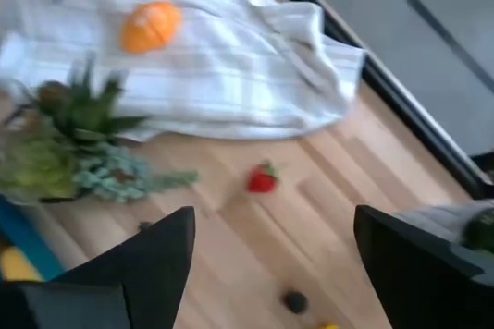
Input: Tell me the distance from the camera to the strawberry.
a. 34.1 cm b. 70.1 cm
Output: a
